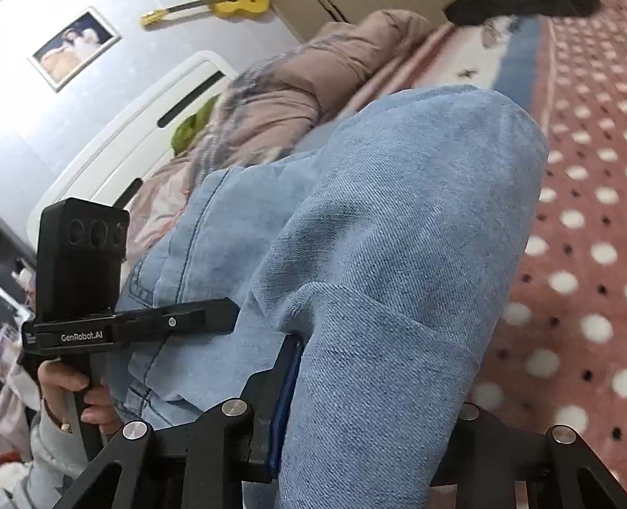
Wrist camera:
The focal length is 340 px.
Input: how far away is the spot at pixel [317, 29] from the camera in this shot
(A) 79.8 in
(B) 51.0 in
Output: A
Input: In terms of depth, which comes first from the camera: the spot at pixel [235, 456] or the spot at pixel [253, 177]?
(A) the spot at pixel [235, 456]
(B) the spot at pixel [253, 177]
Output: A
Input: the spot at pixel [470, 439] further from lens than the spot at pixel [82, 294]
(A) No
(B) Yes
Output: A
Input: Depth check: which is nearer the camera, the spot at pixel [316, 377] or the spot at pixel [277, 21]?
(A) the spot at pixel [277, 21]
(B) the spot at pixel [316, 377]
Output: B
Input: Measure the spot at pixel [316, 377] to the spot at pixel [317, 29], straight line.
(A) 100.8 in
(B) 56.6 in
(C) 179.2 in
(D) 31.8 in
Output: A
